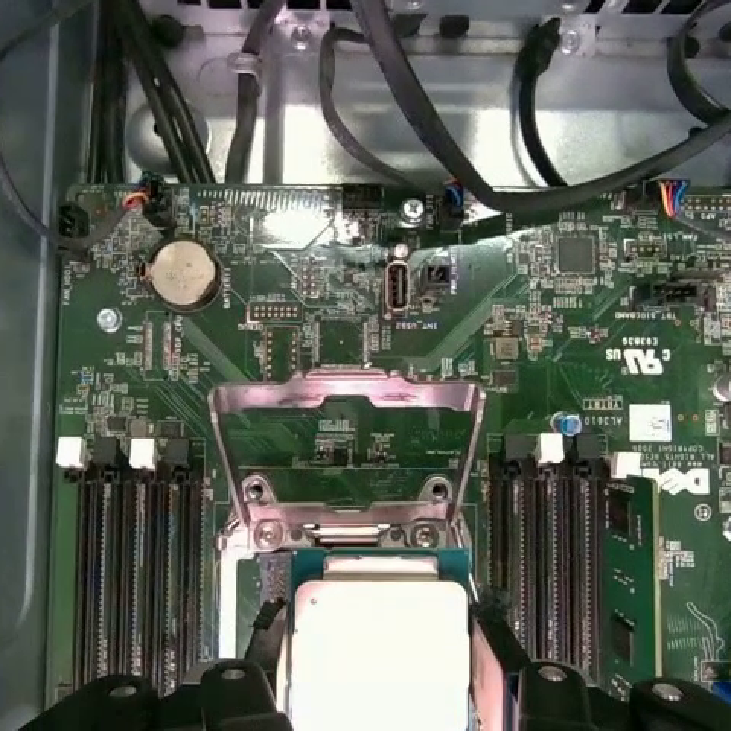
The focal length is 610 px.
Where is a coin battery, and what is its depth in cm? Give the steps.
Pixel: (183, 274)
Opposite edges: (158, 249), (210, 301)
Apparent size = √((210 − 158)² + (301 − 249)²) = 74 px
Real size ≈ 2.3 cm
Depth = focal length × real size / apparent size = 610 × 2.3 / 74 = 19.0 cm
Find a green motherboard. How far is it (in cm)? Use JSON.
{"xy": [591, 303], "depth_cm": 19.1}
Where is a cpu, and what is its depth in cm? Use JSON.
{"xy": [379, 649], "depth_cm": 14.6}
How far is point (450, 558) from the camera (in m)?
0.156
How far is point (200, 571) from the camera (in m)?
0.182
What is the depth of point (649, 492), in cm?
15.5
